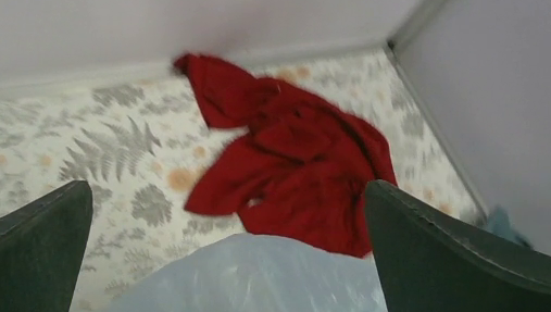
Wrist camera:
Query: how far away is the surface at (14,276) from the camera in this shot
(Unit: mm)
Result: 94 mm
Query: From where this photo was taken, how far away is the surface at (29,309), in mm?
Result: 101 mm
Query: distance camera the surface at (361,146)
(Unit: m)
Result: 0.762 m
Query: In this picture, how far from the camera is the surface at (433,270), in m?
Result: 0.103 m
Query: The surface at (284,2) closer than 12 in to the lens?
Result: no
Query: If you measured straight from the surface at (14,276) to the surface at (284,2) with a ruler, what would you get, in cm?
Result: 72.1 cm
